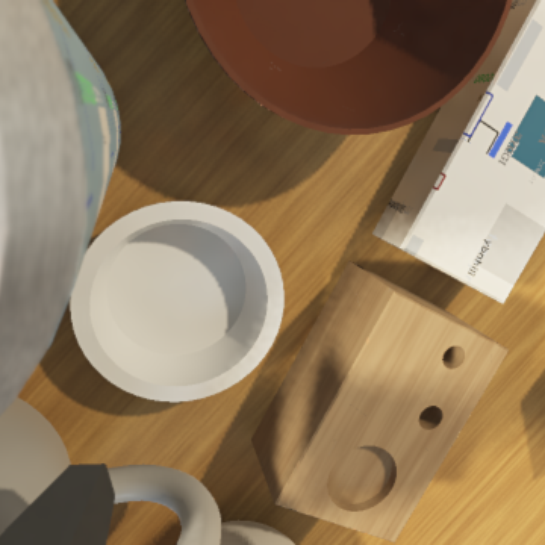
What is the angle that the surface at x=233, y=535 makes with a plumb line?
8 degrees.
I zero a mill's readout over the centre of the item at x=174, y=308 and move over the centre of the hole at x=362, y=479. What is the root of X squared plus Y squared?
2.7 inches.
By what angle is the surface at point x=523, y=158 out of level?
0 degrees.
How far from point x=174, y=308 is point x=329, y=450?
2.4 inches.
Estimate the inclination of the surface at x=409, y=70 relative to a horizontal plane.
61 degrees.
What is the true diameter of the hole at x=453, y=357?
0.3 inches.
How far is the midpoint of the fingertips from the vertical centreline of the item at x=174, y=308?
1.1 inches.
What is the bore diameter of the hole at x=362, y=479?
0.8 inches.
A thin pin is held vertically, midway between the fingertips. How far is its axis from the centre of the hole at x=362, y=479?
1.8 inches.
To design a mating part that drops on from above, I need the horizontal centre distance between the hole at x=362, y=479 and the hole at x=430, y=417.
1.0 inches.
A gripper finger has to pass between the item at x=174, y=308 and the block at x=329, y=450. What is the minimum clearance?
0.7 inches.
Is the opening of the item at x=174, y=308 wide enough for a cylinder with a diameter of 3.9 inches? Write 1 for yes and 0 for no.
0
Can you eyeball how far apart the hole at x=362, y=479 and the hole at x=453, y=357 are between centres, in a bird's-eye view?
1.7 inches.
